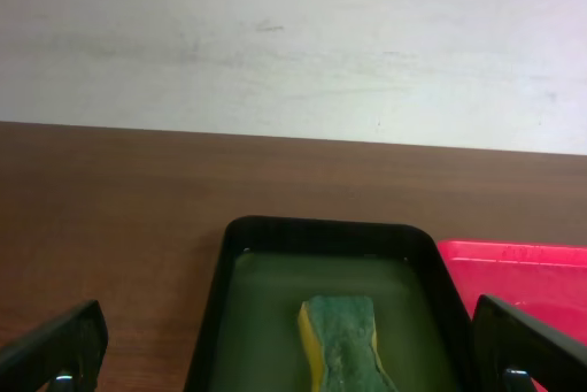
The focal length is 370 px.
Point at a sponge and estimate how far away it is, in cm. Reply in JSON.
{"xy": [334, 317], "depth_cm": 26.7}
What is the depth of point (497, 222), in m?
0.443
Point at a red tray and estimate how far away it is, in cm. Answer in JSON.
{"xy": [585, 287], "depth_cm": 35.1}
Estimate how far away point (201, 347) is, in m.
0.236
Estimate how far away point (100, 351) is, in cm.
9.3
